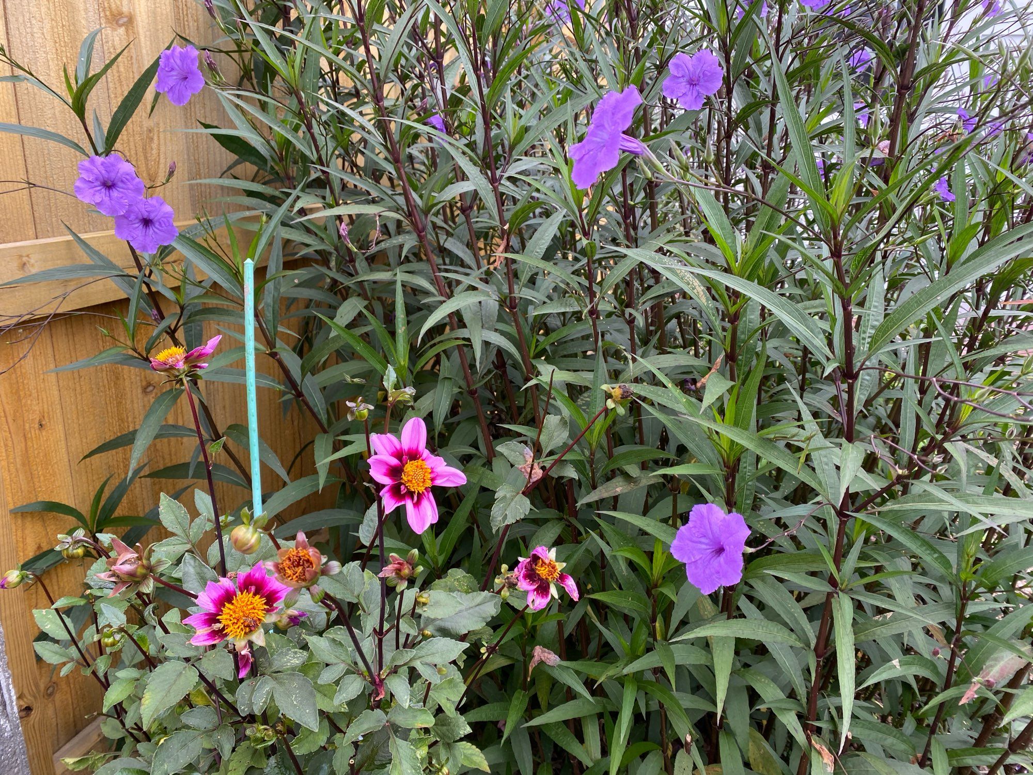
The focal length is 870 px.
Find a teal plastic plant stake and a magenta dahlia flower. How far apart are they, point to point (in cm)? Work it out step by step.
Teal plastic plant stake: pixel (252, 382), depth ≈ 64.2 cm
Magenta dahlia flower: pixel (410, 473), depth ≈ 63.4 cm
Gap across the image ≈ 13.5 cm
Depth gap = 64.2 - 63.4 = 0.8 cm
Straight-line distance = √(gap across the image² + depth gap²) = √(13.5² + 0.8²) = 13.5 cm
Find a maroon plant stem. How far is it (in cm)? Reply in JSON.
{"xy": [209, 479], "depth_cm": 67.3}
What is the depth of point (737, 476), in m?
0.795
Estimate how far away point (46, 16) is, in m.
0.965
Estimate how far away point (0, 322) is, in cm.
91.8
